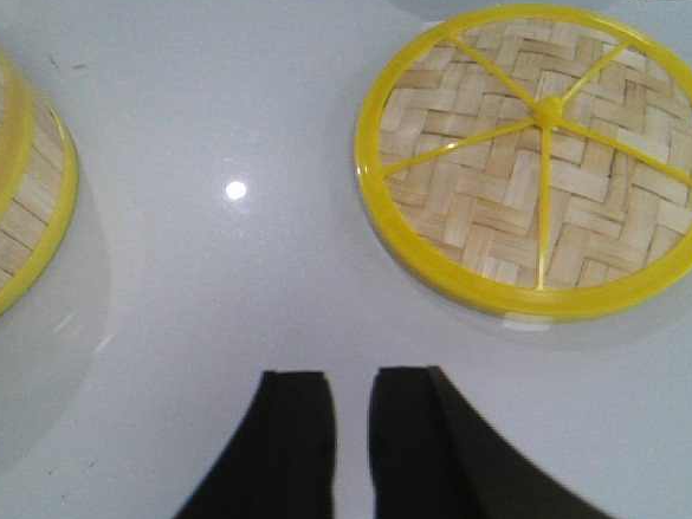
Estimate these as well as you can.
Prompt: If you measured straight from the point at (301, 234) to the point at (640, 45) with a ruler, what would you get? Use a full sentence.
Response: The distance separating the point at (301, 234) and the point at (640, 45) is roughly 24.8 cm.

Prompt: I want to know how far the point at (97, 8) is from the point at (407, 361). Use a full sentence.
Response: The distance separating the point at (97, 8) and the point at (407, 361) is roughly 35.6 cm.

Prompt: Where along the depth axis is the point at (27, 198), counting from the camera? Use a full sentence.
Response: The camera is separated from the point at (27, 198) by 33.7 cm.

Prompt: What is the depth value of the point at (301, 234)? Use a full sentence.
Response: The camera sees the point at (301, 234) at a depth of 36.3 cm.

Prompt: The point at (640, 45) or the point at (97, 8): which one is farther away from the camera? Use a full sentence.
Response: In terms of distance to the camera, between the point at (640, 45) and the point at (97, 8) the larger belongs to the point at (97, 8).

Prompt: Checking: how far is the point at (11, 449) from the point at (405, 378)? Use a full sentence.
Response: The distance separating the point at (11, 449) and the point at (405, 378) is roughly 29.8 cm.

